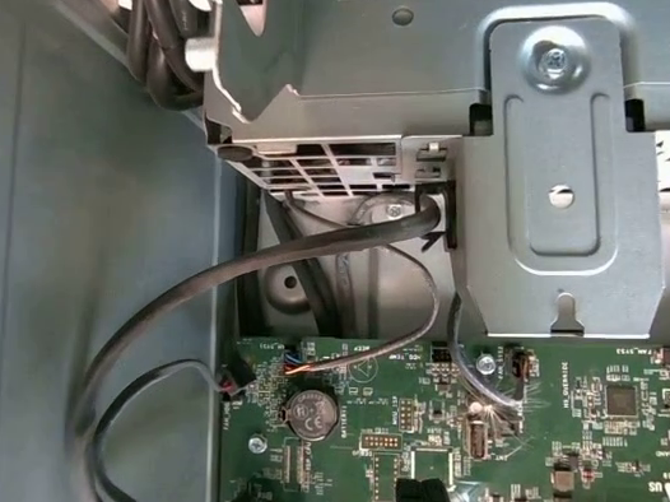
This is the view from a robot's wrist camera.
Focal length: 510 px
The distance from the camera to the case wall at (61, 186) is 4.7 inches.
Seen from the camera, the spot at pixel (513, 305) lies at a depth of 5.0 inches.
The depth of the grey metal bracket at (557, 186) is 5.1 inches.
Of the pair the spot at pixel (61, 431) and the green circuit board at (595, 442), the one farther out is the green circuit board at (595, 442).
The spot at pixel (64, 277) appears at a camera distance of 4.8 inches.
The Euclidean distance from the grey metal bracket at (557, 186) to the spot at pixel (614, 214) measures 0.6 inches.
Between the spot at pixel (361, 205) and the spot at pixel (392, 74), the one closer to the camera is the spot at pixel (392, 74).
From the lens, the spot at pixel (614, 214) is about 5.0 inches away.
